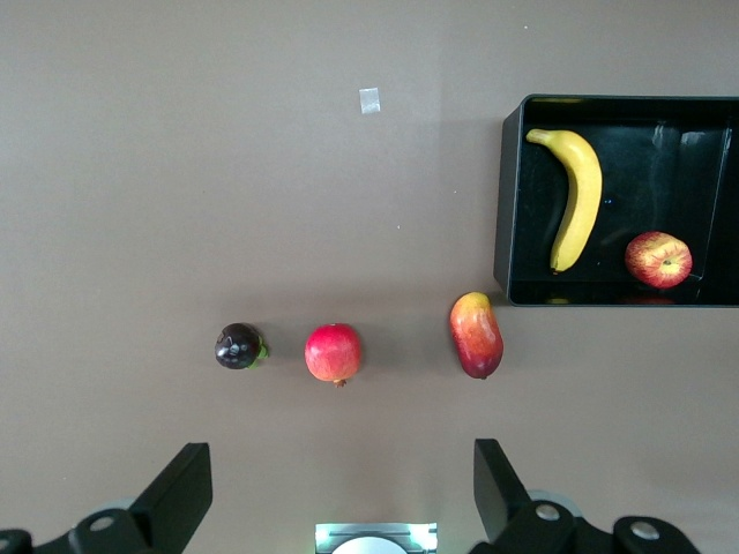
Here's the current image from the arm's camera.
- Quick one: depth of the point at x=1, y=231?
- 24.0 in
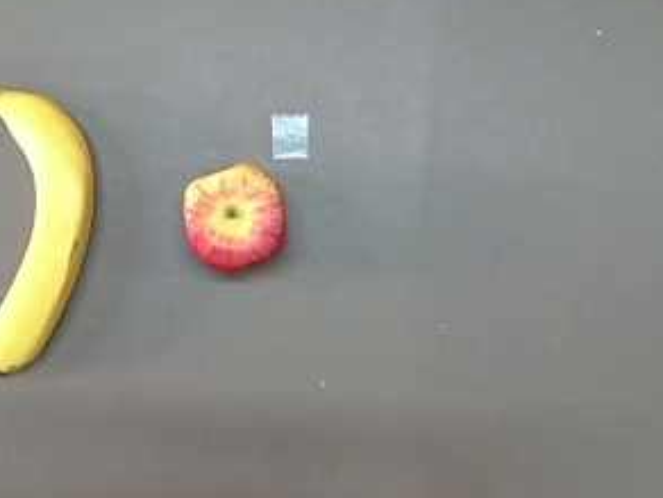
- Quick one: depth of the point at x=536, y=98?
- 23.6 in
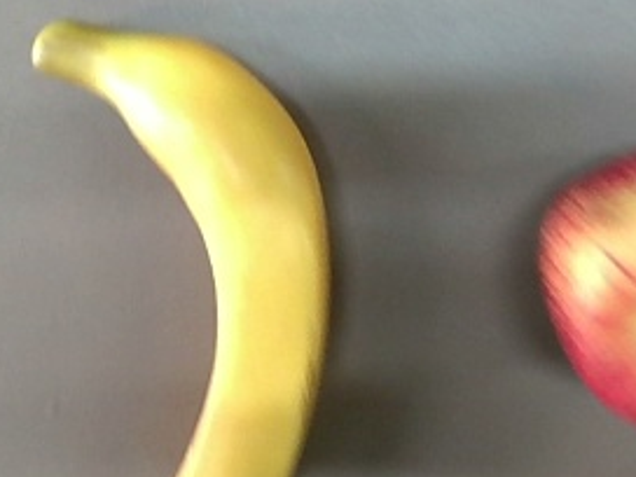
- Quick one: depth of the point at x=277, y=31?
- 10.9 in
